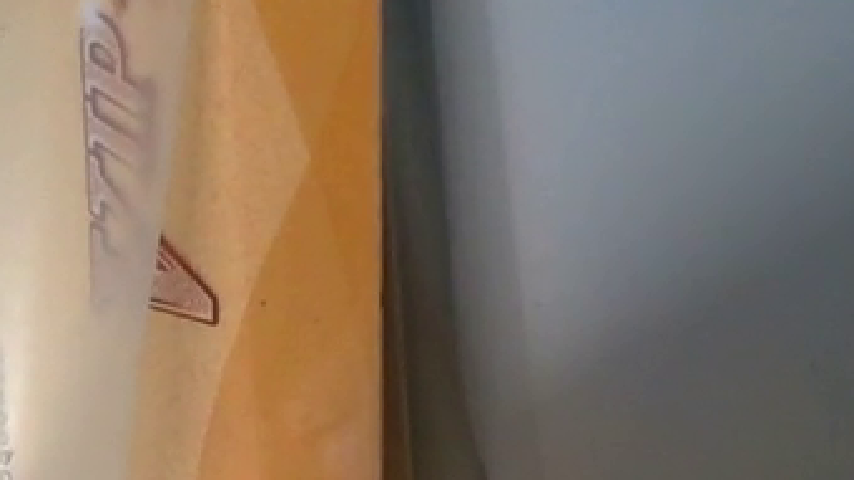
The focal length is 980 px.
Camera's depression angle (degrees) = 60°
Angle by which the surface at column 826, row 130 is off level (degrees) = 0°
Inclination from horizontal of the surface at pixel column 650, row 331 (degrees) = 0°
